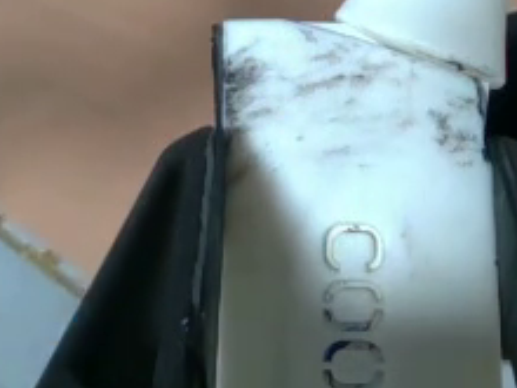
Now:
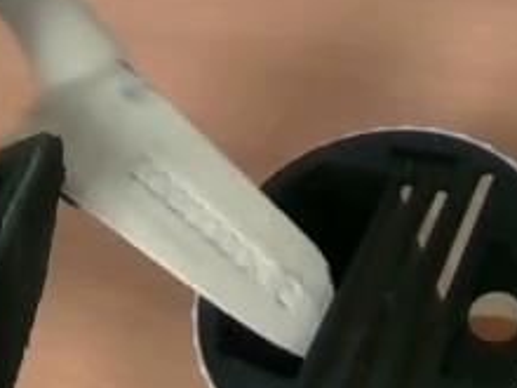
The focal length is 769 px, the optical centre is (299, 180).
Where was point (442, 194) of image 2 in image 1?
out of view
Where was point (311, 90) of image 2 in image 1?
out of view
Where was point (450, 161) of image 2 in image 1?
out of view
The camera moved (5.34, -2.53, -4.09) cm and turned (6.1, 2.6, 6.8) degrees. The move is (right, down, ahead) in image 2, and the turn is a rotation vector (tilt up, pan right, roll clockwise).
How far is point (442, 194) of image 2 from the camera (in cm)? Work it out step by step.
Same point in image 1: out of view, so can't triangulate
Depth: about 32.4 cm
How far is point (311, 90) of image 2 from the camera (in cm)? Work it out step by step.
Same point in image 1: out of view, so can't triangulate
Depth: about 67.2 cm
